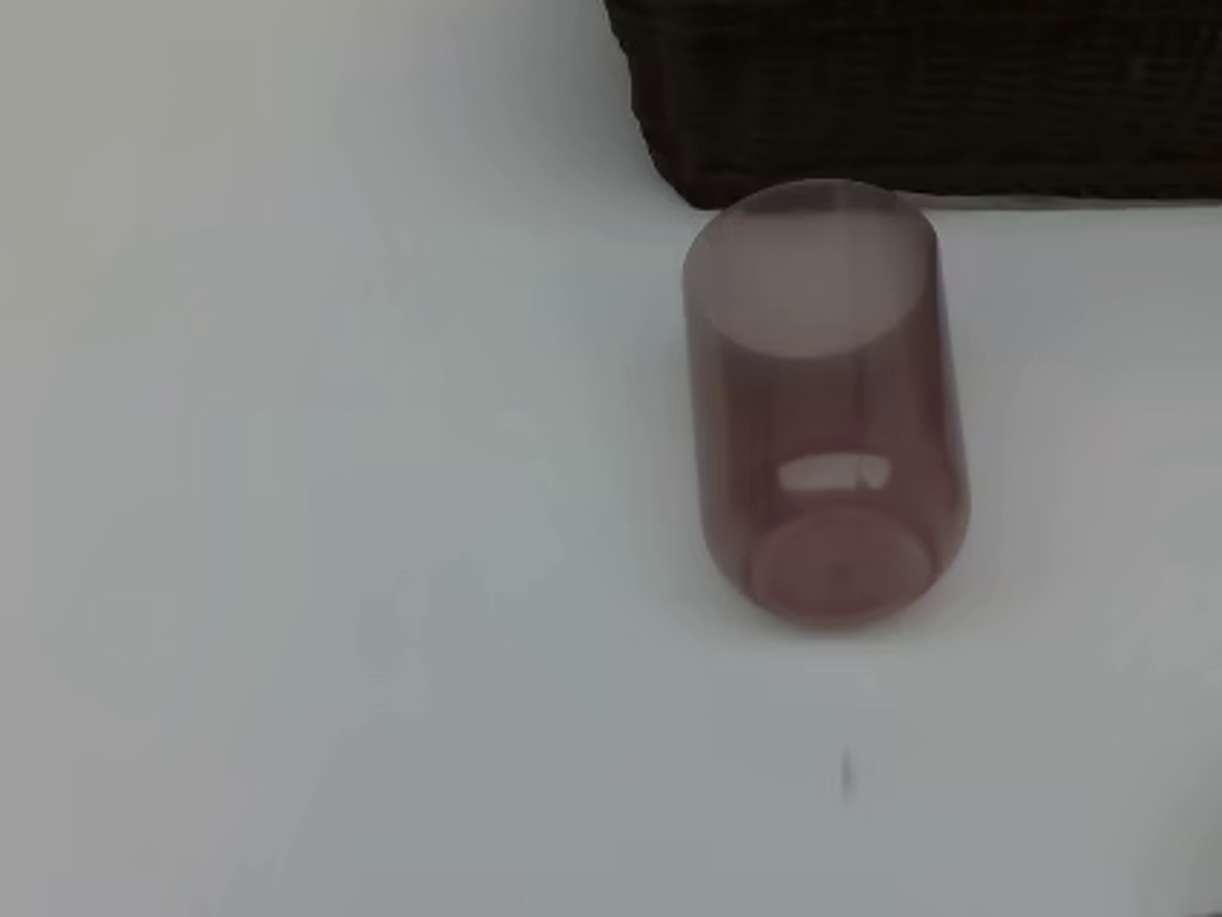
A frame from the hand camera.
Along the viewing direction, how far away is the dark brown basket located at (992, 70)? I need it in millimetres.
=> Approx. 457 mm.
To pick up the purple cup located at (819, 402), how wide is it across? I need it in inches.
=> Approx. 2.4 in.
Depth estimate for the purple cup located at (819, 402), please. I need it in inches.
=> Approx. 15.6 in.
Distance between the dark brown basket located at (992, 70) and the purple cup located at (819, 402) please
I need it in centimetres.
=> Approx. 12.2 cm.
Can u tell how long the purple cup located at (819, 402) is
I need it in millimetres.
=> Approx. 111 mm.
